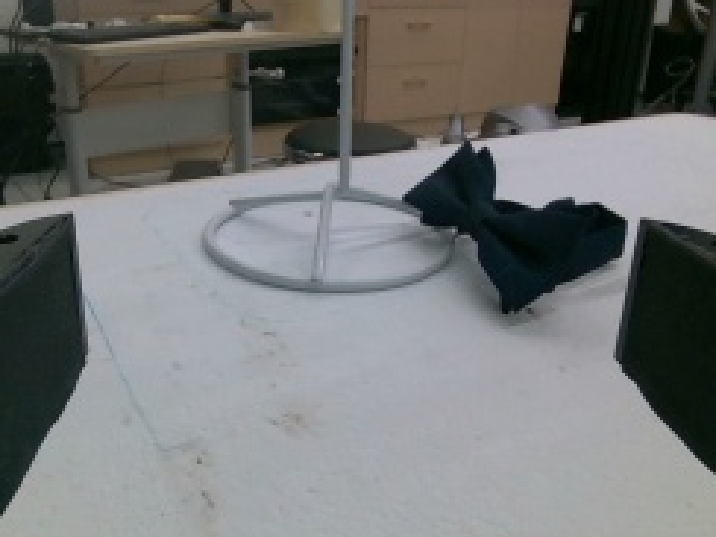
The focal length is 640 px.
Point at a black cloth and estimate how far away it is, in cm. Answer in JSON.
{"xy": [544, 245], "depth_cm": 26.9}
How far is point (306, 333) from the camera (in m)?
0.261
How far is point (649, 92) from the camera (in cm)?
355.0
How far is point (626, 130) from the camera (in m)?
0.600
